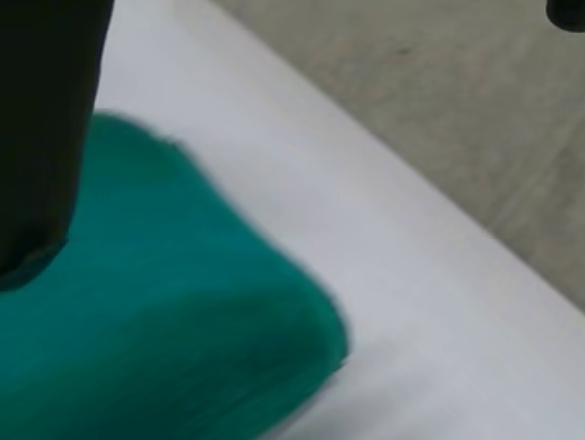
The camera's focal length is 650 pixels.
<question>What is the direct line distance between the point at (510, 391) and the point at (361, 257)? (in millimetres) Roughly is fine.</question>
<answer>The distance from the point at (510, 391) to the point at (361, 257) is 135 mm.</answer>
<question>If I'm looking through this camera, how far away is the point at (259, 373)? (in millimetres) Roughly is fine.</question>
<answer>Measured from the camera, the point at (259, 373) is 258 mm away.</answer>
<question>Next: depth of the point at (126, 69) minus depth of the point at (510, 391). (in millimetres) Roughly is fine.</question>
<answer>From the viewpoint, the point at (126, 69) is farther than the point at (510, 391) by approximately 124 mm.</answer>
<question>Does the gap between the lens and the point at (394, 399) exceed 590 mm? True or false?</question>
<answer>false</answer>
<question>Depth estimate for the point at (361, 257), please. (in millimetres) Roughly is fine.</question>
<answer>The distance between the lens and the point at (361, 257) is 456 mm.</answer>
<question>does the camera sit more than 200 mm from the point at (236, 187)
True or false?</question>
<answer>true</answer>
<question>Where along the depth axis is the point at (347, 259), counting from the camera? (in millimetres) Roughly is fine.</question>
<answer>From the lens, the point at (347, 259) is about 441 mm away.</answer>
